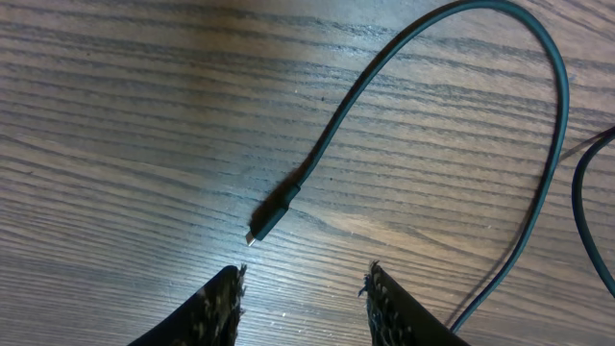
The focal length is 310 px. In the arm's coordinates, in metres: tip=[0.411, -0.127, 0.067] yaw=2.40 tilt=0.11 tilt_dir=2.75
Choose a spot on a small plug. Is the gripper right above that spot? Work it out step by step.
Small plug: pixel (261, 228)
Going straight down, the gripper lands at: (292, 182)
Error right in the image: about -0.017 m
Error up in the image: about -0.026 m
Image right, in the arm's axes = (cos(yaw), sin(yaw)) = (cos(2.40), sin(2.40)) = (-0.737, 0.675)
Image up, in the arm's axes = (-sin(yaw), cos(yaw)) = (-0.675, -0.737)
Move = error right * image right + error up * image up = -0.017 * (-0.737, 0.675) + (-0.026) * (-0.675, -0.737) = (0.030, 0.008) m
Goal = tip + move = (0.411, -0.127) + (0.030, 0.008) = (0.441, -0.119) m
Distance to move = sqrt(0.030^2 + 0.008^2) = 0.031 m
Lined up (within 0.02 m)? 0.031 >= 0.02, so no
